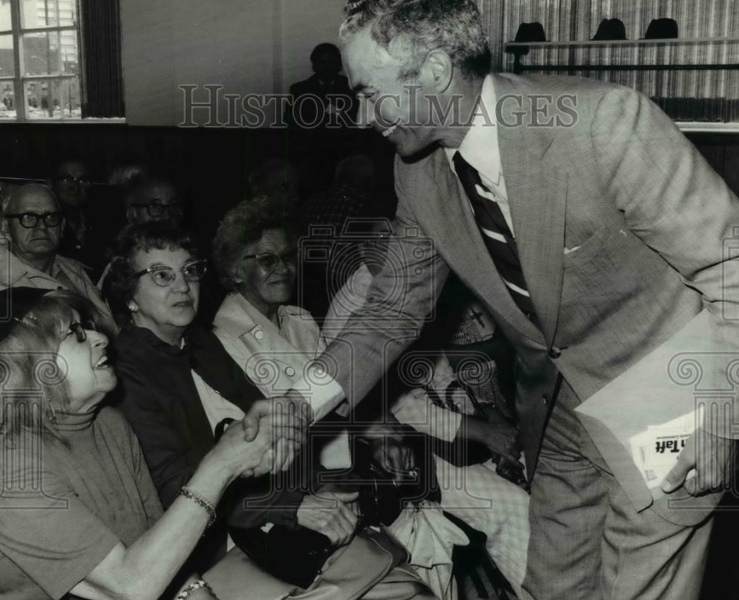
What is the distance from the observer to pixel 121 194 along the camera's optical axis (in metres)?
2.94

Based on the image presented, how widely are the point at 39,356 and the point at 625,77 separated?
158 inches

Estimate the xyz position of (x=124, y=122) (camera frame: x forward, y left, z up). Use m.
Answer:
(2.82, 0.89, 0.64)

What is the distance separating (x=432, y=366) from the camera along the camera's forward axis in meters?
2.48

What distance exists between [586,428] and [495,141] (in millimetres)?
534

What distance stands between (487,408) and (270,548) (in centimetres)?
107

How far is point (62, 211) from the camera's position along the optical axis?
2.49 m

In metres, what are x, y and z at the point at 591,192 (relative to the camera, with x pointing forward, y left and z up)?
(1.22, -0.35, 0.17)

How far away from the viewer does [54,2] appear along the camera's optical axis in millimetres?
2322

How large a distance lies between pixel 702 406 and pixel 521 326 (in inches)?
13.4

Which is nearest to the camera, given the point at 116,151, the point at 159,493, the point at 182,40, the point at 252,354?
the point at 159,493

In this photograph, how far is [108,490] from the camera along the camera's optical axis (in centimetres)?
141

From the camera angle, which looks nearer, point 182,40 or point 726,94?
point 182,40

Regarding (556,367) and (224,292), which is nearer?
(556,367)

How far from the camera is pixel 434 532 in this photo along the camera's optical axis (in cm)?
203

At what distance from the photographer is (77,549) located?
1235 mm

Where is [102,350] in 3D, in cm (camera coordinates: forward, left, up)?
(145, 50, -9)

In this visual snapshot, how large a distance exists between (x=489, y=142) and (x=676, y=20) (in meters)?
3.49

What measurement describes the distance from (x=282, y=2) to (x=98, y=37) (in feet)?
2.07

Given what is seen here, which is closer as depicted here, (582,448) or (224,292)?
(582,448)

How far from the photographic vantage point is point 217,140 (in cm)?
389

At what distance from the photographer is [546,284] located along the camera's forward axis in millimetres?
1310

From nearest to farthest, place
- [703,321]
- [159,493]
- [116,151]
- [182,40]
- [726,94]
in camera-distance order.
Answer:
[703,321] → [159,493] → [182,40] → [116,151] → [726,94]
